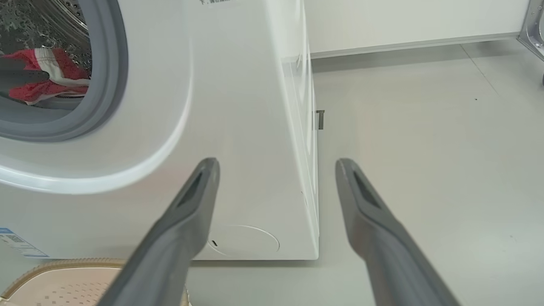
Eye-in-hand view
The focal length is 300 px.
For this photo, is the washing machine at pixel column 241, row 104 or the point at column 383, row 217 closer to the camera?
The point at column 383, row 217 is in front.
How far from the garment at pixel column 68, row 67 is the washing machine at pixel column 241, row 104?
Approximately 279 millimeters.
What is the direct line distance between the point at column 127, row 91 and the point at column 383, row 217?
Approximately 273 millimeters.
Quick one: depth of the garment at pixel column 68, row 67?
I'd estimate 379 millimeters.
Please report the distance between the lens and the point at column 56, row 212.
The depth is 415 millimeters.
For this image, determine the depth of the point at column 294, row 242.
418 millimeters, roughly.
